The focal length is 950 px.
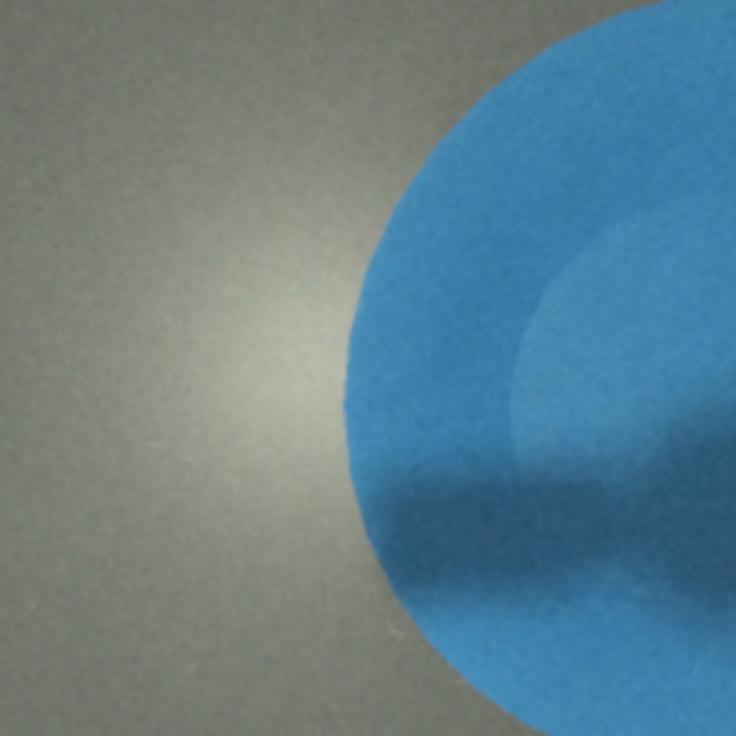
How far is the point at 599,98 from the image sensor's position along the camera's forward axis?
251mm

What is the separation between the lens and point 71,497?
0.986 feet

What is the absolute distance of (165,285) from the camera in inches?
11.44

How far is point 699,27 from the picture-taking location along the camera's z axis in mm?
242

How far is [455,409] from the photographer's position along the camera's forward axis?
0.888ft

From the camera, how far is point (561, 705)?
0.261m

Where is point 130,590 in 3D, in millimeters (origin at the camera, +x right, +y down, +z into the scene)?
(-73, 71, 300)

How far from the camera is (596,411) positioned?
270 millimetres

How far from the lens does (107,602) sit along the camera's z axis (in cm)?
30.2

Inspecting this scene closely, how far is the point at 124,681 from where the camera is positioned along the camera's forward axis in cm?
30.3

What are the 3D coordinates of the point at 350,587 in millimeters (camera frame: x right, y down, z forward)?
(-5, 69, 290)
